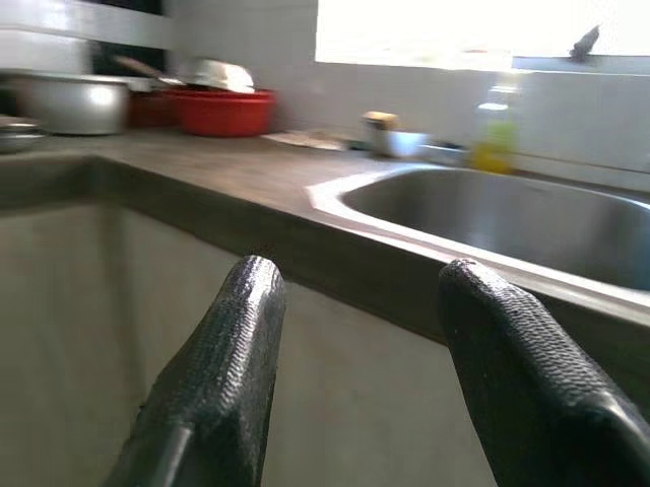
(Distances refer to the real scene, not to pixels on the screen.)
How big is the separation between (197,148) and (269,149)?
14.7 centimetres

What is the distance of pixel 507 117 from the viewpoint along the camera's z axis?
766mm

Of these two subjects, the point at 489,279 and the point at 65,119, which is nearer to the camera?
the point at 489,279

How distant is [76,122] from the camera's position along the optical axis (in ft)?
2.891

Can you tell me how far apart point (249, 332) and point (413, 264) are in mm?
328

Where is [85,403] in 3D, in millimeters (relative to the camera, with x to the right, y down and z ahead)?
(-503, 351, 863)

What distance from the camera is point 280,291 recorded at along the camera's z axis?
0.097 meters

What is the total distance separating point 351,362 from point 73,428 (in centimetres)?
71.3

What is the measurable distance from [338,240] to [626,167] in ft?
1.995

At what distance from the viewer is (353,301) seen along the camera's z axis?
1.448 feet

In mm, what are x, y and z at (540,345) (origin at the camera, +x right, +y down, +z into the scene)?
(34, 17, 65)

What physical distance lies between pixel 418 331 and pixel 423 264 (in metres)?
0.073

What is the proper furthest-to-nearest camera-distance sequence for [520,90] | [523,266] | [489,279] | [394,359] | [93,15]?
[93,15]
[520,90]
[394,359]
[523,266]
[489,279]

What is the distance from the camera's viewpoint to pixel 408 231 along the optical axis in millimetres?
437

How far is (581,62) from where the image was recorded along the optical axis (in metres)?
0.775

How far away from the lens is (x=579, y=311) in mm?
306

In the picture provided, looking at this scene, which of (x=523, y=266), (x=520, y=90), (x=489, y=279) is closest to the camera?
(x=489, y=279)

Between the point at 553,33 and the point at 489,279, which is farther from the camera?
the point at 553,33

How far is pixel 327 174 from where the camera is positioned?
0.685m

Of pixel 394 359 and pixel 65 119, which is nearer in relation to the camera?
pixel 394 359

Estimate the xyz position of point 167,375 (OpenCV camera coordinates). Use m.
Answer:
(-0.024, 0.021, 0.062)

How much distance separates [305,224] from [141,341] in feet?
2.012

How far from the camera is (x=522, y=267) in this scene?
368 mm
